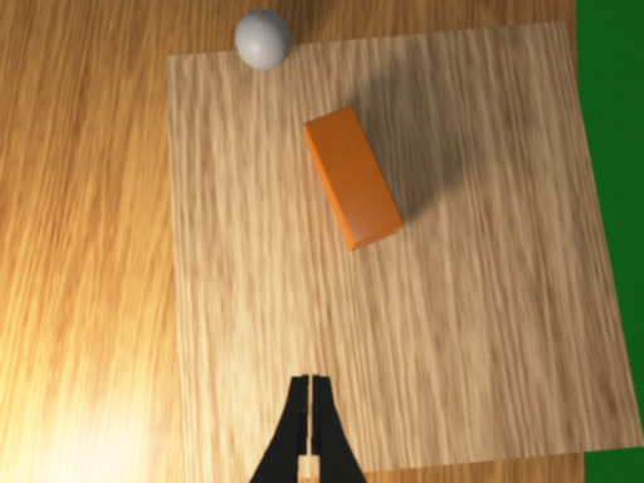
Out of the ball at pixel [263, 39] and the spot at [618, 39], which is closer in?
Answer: The ball at pixel [263, 39]
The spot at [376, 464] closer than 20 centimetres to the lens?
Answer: Nope
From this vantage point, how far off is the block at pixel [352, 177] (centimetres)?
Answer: Around 38.0 centimetres
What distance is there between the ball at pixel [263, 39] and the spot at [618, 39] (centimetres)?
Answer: Around 119.5 centimetres
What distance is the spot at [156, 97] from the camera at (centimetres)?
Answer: Around 45.2 centimetres
